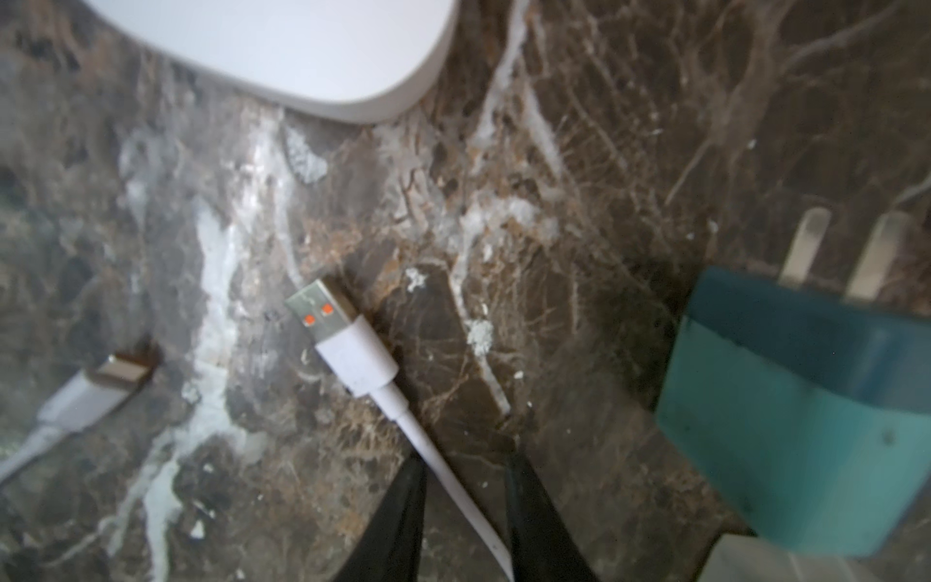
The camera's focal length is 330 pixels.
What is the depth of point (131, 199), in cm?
7.3
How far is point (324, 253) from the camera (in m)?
0.080
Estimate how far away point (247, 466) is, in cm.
9.2
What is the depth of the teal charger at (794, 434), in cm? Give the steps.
Real size ≈ 4.6 cm
Endpoints: (767, 539), (831, 297)
Apparent size = √((831 − 767)² + (539 − 297)²) = 250 px
Depth = focal length × real size ÷ apparent size = 330 × 4.6 ÷ 250 = 6.1 cm
